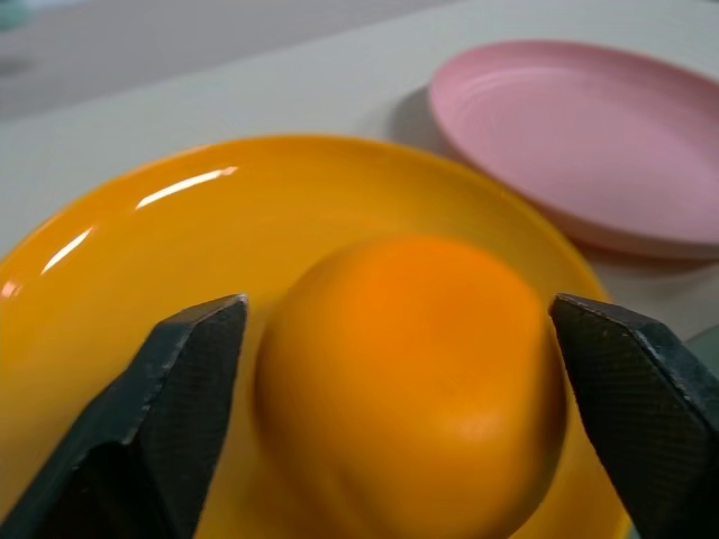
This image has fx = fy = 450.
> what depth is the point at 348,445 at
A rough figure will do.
about 75 millimetres
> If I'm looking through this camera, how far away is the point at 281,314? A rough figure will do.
about 93 millimetres
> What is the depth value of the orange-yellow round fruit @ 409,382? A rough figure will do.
about 77 millimetres
